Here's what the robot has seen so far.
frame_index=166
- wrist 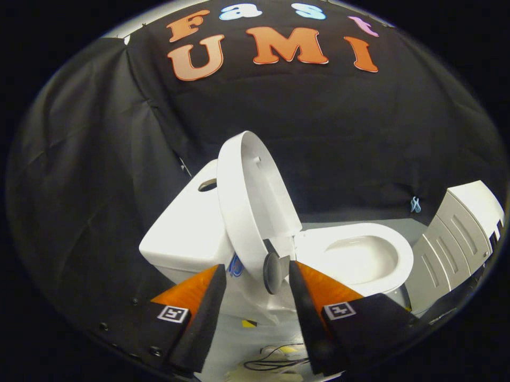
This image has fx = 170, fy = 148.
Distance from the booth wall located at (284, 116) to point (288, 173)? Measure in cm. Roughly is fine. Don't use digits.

forty-one centimetres

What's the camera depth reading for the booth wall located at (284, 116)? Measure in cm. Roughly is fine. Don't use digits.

eighty-three centimetres

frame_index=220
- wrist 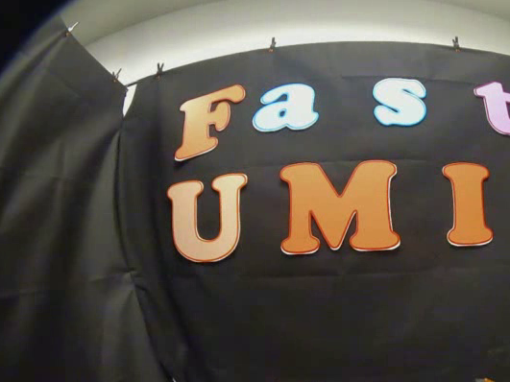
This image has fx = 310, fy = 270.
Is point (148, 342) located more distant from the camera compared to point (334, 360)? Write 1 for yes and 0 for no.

1

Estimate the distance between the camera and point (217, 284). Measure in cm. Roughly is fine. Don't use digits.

one hundred nine centimetres

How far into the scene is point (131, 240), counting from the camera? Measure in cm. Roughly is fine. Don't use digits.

one hundred twenty-three centimetres

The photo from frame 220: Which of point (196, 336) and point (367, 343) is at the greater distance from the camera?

point (196, 336)

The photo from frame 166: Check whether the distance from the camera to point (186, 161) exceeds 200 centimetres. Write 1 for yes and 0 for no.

0

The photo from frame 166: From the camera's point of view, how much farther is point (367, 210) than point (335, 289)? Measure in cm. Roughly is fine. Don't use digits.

one hundred eight centimetres

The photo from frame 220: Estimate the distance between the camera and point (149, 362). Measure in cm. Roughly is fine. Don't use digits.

one hundred three centimetres

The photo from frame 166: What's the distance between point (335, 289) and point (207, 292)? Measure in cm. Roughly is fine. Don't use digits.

nine centimetres

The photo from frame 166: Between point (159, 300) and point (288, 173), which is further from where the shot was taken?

point (288, 173)

